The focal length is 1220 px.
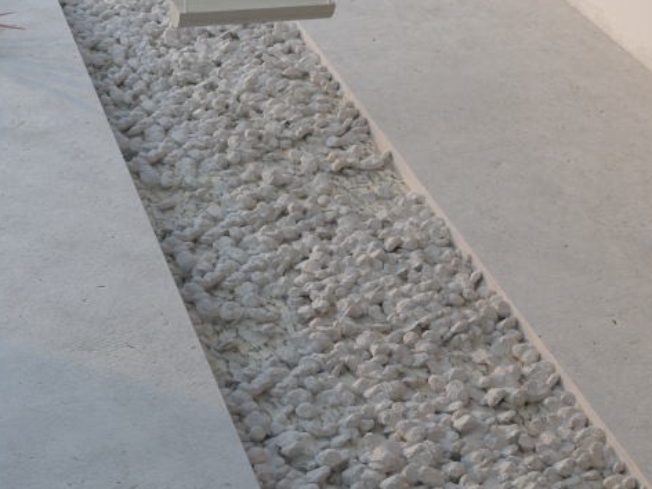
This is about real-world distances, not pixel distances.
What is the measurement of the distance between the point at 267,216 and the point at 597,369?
101cm

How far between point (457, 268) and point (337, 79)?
1099mm

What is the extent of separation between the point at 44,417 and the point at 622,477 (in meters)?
1.25

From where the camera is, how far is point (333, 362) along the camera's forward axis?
288 cm

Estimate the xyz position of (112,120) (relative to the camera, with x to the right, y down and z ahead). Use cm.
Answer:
(-65, -38, 376)

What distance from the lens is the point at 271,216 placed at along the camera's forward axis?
344cm

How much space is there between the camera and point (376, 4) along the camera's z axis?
4.68m

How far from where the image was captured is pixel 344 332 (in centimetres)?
301

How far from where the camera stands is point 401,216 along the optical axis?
139 inches

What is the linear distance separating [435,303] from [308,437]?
24.9 inches

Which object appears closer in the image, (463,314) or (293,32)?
(463,314)

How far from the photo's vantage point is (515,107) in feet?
13.3

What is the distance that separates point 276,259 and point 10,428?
0.99m

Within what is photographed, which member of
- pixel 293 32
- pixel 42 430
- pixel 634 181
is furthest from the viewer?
pixel 293 32

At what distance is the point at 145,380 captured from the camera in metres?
2.63

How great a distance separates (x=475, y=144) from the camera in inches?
151

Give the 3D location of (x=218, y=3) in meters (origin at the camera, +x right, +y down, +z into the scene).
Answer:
(-0.31, -0.68, 3.56)

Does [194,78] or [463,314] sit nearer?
[463,314]

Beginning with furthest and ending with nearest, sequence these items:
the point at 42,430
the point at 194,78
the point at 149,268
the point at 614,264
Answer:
the point at 194,78 → the point at 614,264 → the point at 149,268 → the point at 42,430

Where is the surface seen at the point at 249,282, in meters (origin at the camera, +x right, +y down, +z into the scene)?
(-0.20, 0.10, 3.13)

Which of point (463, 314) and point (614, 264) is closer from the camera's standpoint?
point (463, 314)

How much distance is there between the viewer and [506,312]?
3.13 metres

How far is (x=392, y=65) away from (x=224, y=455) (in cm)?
211
